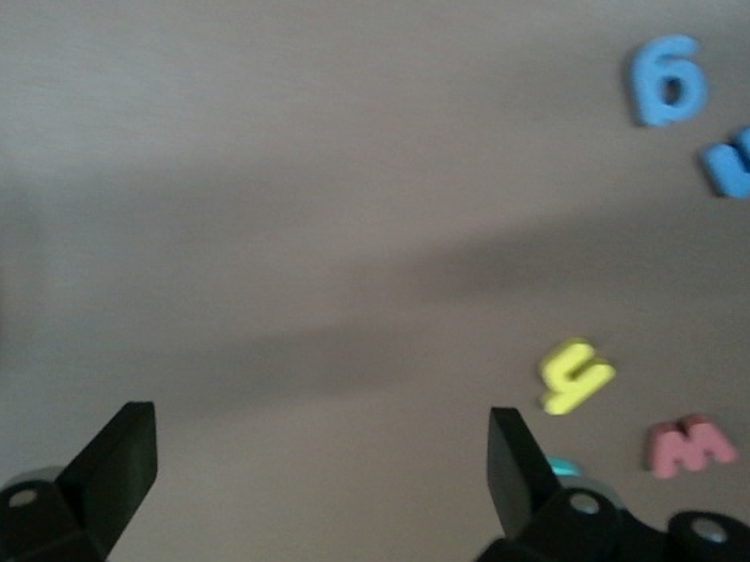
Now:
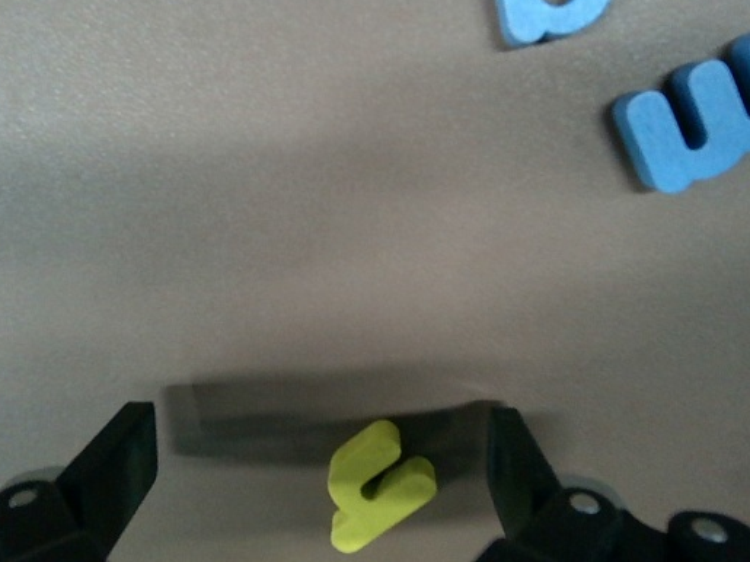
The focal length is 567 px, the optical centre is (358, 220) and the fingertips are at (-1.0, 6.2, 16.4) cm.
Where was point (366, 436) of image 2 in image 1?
[566, 345]
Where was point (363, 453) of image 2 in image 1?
[568, 354]
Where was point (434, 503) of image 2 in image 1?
[616, 379]
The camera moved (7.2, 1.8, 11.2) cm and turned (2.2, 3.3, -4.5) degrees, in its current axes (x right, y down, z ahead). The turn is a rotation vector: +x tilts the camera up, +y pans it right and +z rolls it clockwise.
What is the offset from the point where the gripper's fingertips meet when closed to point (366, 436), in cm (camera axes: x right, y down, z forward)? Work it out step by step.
Same point in image 1: (566, 345)
Lens distortion: small
Without the rotation = (566, 345) rotated by (-2.2, -3.3, 4.5) degrees = (520, 380)
Parallax in x = 520 - 366 = 154 px
Pixels from centre = 520 - 358 = 162 px
Depth = (focal length * move right - pixels from centre * move ahead) / parallax = (567 * 7.2 - 162 * 11.2) / 154 = (4082.4 - 1814.4) / 154 = 2268 / 154 = 14.7 cm
Right of the camera = (x - centre x) * depth / focal length = (366 - 358) * 14.7 / 567 = 0.2 cm
Down from the camera = (y - centre y) * depth / focal length = (436 - 220) * 14.7 / 567 = 5.6 cm
Offset = (right, down, depth) - fingertips = (0.2, 5.6, 14.7) - (-1.0, 6.2, 16.4) = (1.2, -0.6, -1.7) cm
Between the fingers? yes
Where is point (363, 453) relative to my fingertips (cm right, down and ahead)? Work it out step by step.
Same point in image 1: (568, 354)
Lens distortion: small
Without the rotation = (568, 354) rotated by (-2.2, -3.3, 4.5) degrees = (522, 389)
Parallax in x = 522 - 363 = 159 px
Pixels from centre = 522 - 358 = 164 px
Depth = (focal length * move right - pixels from centre * move ahead) / parallax = (567 * 7.2 - 164 * 11.2) / 159 = (4082.4 - 1836.8) / 159 = 2245.6 / 159 = 14.1 cm
Right of the camera = (x - centre x) * depth / focal length = (363 - 358) * 14.1 / 567 = 0.1 cm
Down from the camera = (y - centre y) * depth / focal length = (453 - 220) * 14.1 / 567 = 5.8 cm
Offset = (right, down, depth) - fingertips = (0.1, 5.8, 14.1) - (-1.0, 6.2, 16.4) = (1.1, -0.4, -2.3) cm
Between the fingers? yes
